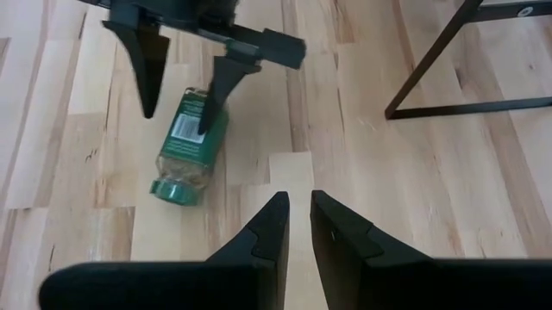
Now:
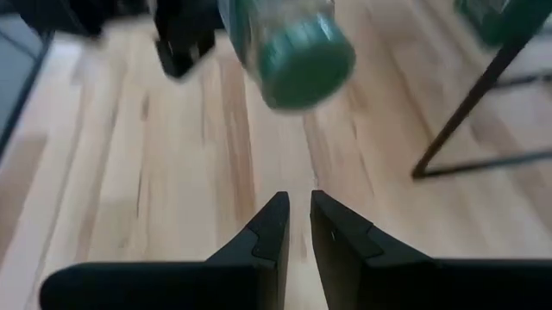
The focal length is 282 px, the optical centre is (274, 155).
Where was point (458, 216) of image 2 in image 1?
[422, 157]
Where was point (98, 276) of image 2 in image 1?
on the gripper
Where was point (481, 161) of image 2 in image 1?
[458, 106]
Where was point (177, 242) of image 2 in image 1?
[144, 160]
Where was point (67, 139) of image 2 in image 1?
[30, 46]
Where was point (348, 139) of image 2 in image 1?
[327, 71]
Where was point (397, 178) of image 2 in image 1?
[370, 115]
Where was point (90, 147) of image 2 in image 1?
[57, 57]
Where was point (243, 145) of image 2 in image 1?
hidden
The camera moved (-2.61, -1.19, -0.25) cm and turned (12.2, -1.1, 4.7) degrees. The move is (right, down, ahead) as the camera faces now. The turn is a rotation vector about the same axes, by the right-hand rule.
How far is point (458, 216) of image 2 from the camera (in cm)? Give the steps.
Same point in image 1: (422, 157)
Lens distortion: small
Without the rotation = (422, 157) rotated by (-12.2, 1.1, -4.7) degrees = (434, 205)
Shift in x = 434 - 458 = -24 px
Pixels from centre = 434 - 274 = 160 px
Depth = (focal length · move right - pixels from centre · move ahead) / shift = (282 · (-2.61) - 160 · (-0.25)) / (-24) = (-736.02 - (-40)) / (-24) = -696.02 / (-24) = 29.0 cm
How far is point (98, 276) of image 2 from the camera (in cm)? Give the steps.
Same point in image 1: it moves with the camera, so can't triangulate
Depth ≈ 3.5 cm
